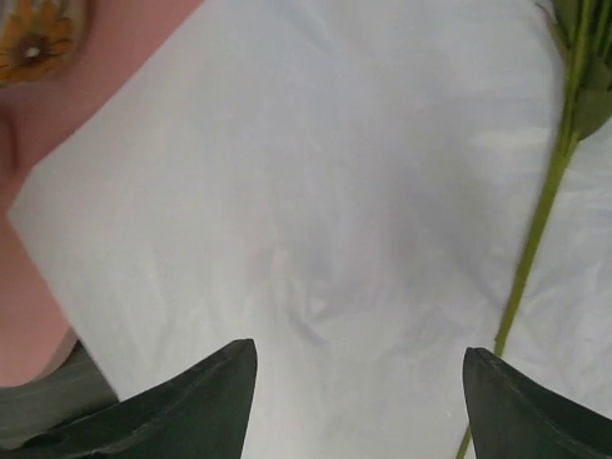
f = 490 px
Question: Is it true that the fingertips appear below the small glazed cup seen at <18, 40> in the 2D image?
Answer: yes

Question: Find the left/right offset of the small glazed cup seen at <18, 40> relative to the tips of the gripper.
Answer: left 17.2 centimetres

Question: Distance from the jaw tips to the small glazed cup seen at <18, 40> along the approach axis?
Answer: 17.3 centimetres

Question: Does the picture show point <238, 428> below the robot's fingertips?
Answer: yes

